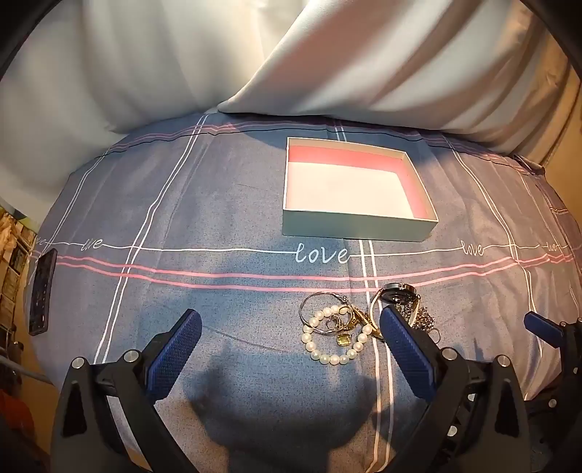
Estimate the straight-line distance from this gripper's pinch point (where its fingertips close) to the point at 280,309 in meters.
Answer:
0.094

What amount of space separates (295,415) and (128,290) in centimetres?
23.6

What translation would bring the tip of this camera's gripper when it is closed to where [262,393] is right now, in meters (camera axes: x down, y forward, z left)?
(0.098, 0.036, 0.025)

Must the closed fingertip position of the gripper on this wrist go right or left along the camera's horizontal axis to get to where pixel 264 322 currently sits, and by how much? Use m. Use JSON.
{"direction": "left", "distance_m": 0.026}

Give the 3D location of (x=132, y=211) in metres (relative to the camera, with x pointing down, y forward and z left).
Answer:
(-0.054, 0.295, 0.257)

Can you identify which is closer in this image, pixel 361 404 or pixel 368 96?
pixel 361 404

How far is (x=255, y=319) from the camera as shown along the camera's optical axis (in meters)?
0.212

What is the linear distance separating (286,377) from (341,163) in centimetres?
31.9

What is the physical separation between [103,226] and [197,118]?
1.103 ft

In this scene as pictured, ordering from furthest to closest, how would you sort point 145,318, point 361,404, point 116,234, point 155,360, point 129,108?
point 129,108
point 116,234
point 145,318
point 361,404
point 155,360

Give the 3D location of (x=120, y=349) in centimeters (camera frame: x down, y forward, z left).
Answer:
(11.8, 17.7, 19.3)

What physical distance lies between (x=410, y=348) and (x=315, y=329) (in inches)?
5.46

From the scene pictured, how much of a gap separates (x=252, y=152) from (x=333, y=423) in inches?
15.71

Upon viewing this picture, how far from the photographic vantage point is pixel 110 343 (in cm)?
17.9

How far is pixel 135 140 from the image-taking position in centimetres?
42.2

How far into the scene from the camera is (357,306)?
22.9 cm

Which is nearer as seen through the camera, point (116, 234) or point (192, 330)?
point (192, 330)

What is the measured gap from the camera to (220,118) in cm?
44.1

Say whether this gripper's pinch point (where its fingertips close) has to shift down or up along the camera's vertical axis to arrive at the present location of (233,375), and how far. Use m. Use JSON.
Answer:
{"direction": "down", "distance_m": 0.085}

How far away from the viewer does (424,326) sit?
8.19 inches

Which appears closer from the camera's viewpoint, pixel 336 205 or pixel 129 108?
pixel 336 205

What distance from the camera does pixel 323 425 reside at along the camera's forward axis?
0.489 feet

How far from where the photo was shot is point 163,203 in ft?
0.991

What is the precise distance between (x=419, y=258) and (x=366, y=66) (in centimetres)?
29.7

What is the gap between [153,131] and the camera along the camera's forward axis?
1.420 ft

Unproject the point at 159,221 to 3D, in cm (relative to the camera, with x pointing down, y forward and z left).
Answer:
(-3.4, 28.3, 19.0)

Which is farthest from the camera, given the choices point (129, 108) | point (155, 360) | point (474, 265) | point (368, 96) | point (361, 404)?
point (129, 108)
